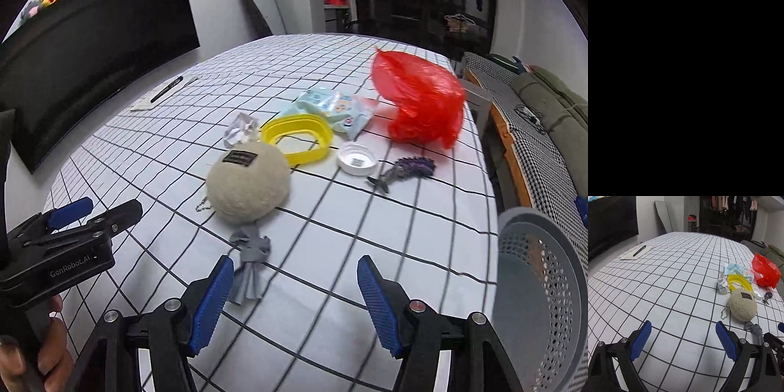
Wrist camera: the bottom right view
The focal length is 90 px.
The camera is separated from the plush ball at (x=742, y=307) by 14.0 cm.
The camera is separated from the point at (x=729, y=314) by 17.1 cm.
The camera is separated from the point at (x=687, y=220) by 190.2 cm.
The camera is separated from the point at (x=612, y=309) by 16.5 cm.
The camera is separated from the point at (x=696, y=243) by 50.5 cm.
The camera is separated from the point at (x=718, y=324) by 10.6 cm.
